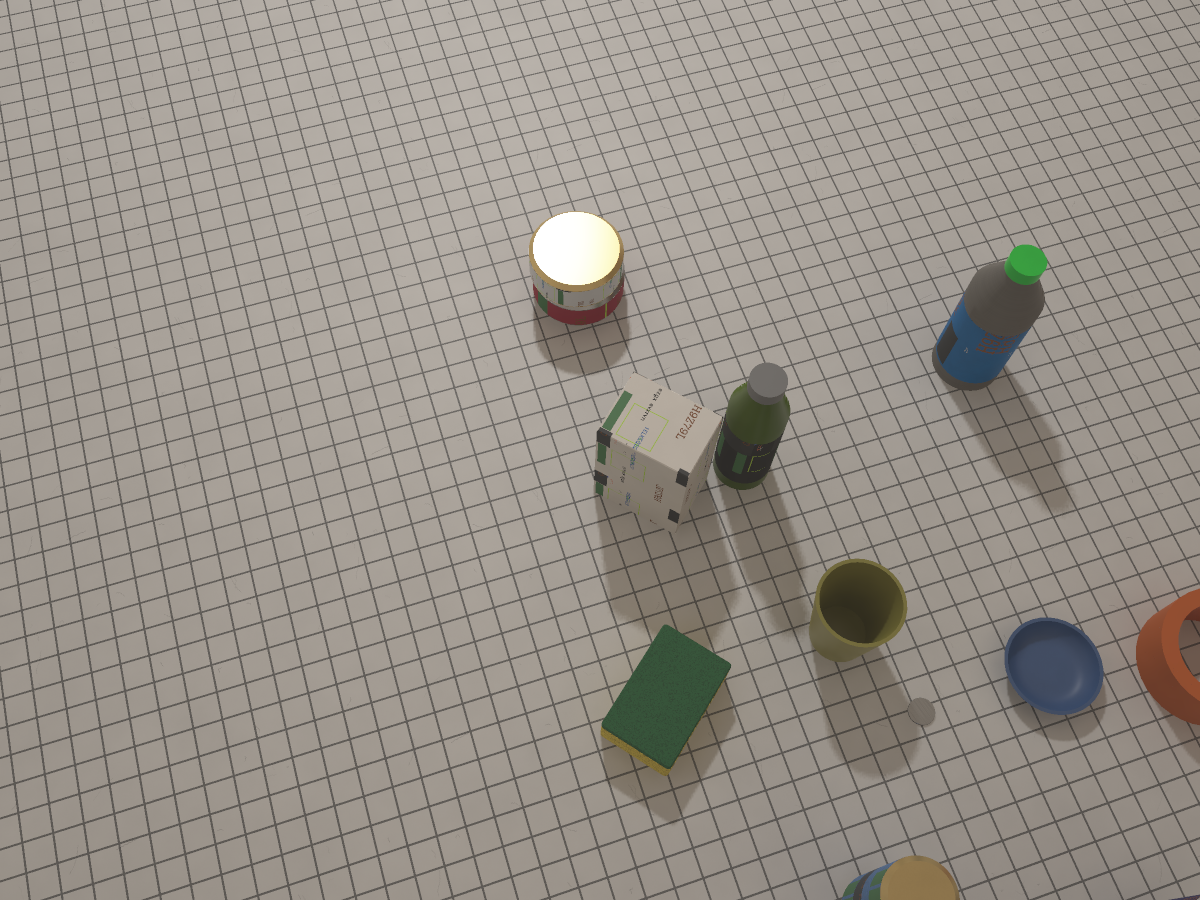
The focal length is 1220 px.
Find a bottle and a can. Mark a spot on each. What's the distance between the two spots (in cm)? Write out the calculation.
Bottle: at (991, 320), depth ≈ 100.8 cm
Can: at (576, 258), depth ≈ 107.8 cm
Offset across the image ≈ 35.0 cm
Depth offset = 107.8 − 100.8 = 7.0 cm
Straight-line distance = √(offset across the image² + depth offset²) = √(35.0² + 7.0²) = 35.7 cm
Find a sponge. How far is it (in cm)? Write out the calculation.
Location: (664, 699)
Edges: (631, 754), (699, 645)
Size in the image = √((699 − 631)² + (754 − 645)²) = 128 px
Real size ≈ 10.1 cm
Depth = focal length × real size ÷ size in the image = 1220 × 10.1 ÷ 128 = 96.3 cm
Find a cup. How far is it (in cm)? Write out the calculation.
Location: (856, 609)
Edges: (809, 629), (899, 584)
Size in the image = √((899 − 809)² + (629 − 584)²) = 101 px
Real size ≈ 7.9 cm
Depth = focal length × real size ÷ size in the image = 1220 × 7.9 ÷ 101 = 95.4 cm
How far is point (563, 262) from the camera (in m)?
1.075
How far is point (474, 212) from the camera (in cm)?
117.9
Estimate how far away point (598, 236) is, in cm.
108.8
